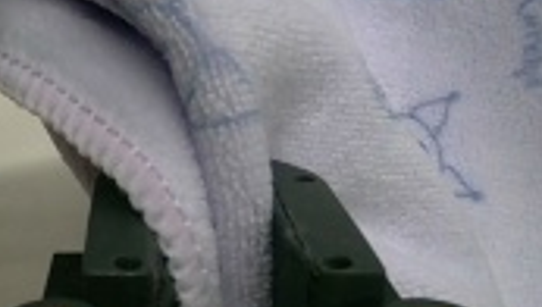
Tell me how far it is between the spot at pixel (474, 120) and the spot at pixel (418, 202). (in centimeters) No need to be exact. 5 cm
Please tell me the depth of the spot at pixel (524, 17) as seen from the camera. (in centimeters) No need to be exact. 18 cm
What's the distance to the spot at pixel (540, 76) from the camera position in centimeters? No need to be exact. 19 cm
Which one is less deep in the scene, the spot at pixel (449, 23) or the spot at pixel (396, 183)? the spot at pixel (396, 183)
